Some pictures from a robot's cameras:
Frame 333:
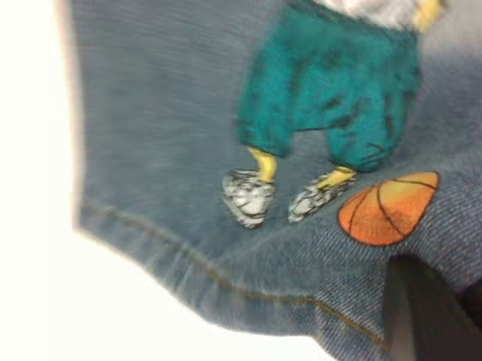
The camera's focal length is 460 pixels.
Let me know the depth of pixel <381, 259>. 126 mm
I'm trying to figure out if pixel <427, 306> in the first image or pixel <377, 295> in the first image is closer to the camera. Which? Pixel <427, 306> in the first image
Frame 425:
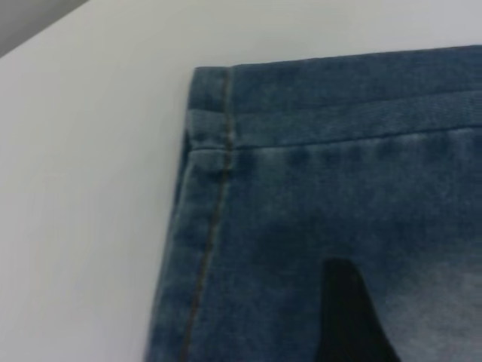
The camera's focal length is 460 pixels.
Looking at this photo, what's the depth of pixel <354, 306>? 100 mm
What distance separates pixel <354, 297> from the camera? 104 mm
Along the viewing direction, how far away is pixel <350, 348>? 85 mm
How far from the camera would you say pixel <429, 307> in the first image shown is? 99 mm
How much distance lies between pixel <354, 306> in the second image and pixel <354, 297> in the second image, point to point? 4 mm
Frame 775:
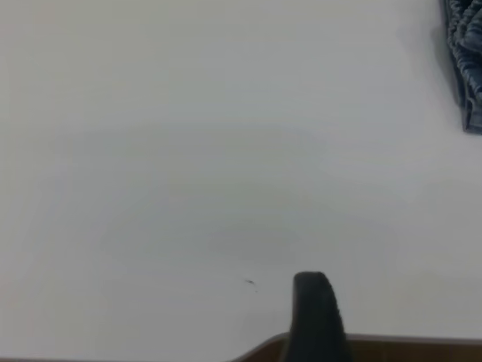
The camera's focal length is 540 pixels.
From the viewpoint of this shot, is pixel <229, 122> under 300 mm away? No
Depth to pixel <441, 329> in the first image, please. 92 mm
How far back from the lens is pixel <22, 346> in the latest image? 360 mm
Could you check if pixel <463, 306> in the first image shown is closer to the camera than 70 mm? No
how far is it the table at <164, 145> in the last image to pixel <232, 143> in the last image 54 mm
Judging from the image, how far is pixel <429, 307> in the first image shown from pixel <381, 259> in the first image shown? 27 mm
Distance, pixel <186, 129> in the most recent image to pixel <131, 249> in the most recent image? 107 mm
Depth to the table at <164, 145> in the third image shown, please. 429 mm
